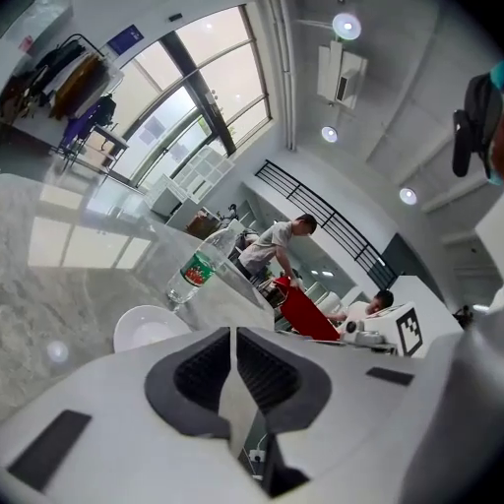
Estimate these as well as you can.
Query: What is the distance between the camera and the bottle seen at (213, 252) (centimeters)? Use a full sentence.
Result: Seen from the camera, the bottle seen at (213, 252) lies at a depth of 30.7 cm.
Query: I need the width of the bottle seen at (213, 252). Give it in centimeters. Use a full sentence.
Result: The bottle seen at (213, 252) is roughly 5.6 cm across.
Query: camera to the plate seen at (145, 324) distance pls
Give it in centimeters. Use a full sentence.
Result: The plate seen at (145, 324) lies at roughly 22.0 cm from the camera.
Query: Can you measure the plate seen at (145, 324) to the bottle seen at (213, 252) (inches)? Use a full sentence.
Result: Between the plate seen at (145, 324) and the bottle seen at (213, 252), the distance is 7.4 in.
